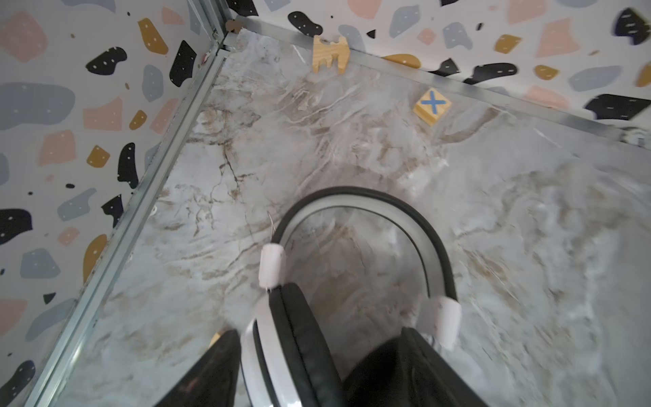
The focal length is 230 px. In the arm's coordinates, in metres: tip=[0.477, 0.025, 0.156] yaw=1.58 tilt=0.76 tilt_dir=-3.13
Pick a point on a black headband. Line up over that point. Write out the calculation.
Black headband: pixel (387, 208)
Spot straight below the gripper: (319, 325)
Offset right in the image ≈ 0.069 m
Offset up in the image ≈ 0.092 m
Image right, in the arm's axes = (cos(yaw), sin(yaw)) = (cos(1.58), sin(1.58)) = (-0.009, 1.000)
Image up, in the arm's axes = (-sin(yaw), cos(yaw)) = (-1.000, -0.009)
Move = offset right × image right + offset up × image up = 0.069 × (-0.009, 1.000) + 0.092 × (-1.000, -0.009) = (-0.093, 0.068) m
Target = tip + move = (0.477, 0.025) + (-0.093, 0.068) = (0.384, 0.093) m
Length of the move = √((-0.093)² + 0.068²) = 0.115 m
Already lined up (within 0.02 m)? 0.115 ≥ 0.02, so no
